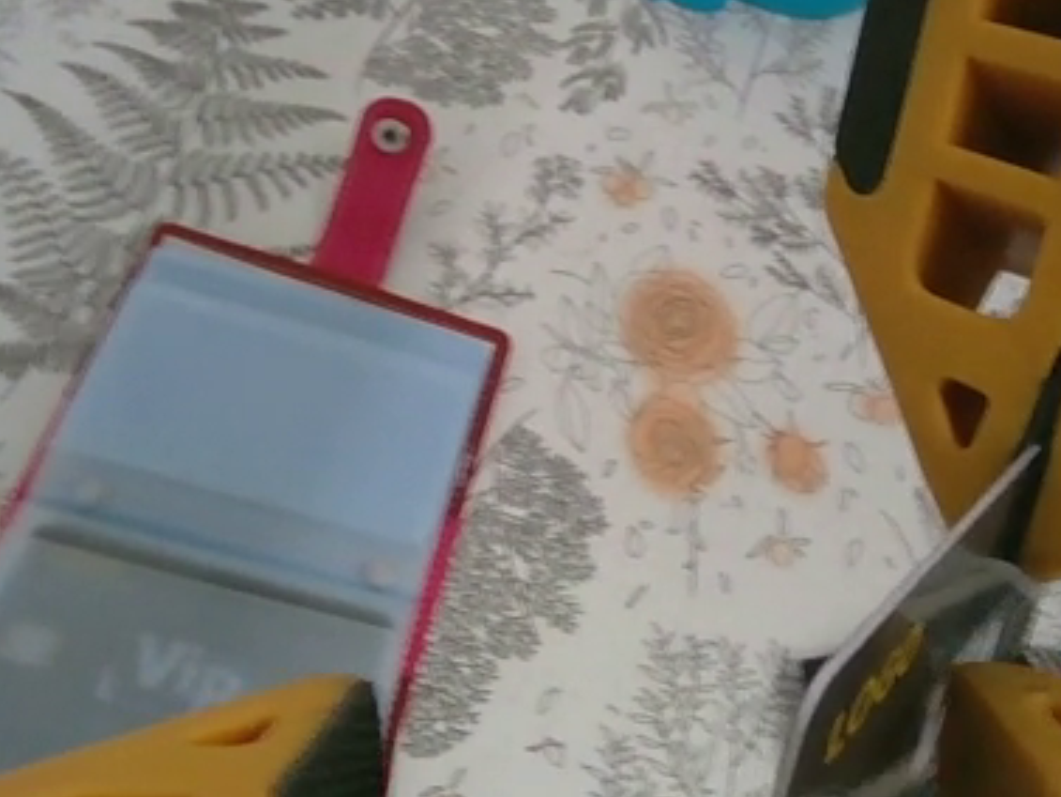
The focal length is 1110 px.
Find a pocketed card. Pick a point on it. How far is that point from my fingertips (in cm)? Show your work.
Where the fingertips would meet: pixel (658, 726), depth: about 9.3 cm
Pocketed card: pixel (243, 488), depth: about 27.4 cm
Forward = object depth - fingertip depth = 27.4 - 9.3 = 18.1 cm
Right of the fingertips: about -9.9 cm
Down from the fingertips: about 0.9 cm
Total distance = sqrt(forward^2 + right^2 + down^2) = sqrt(18.1^2 + (-9.9)^2 + 0.9^2) = 20.7 cm
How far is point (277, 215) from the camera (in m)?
0.325
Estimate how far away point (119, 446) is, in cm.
27.2
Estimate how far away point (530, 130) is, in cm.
37.0
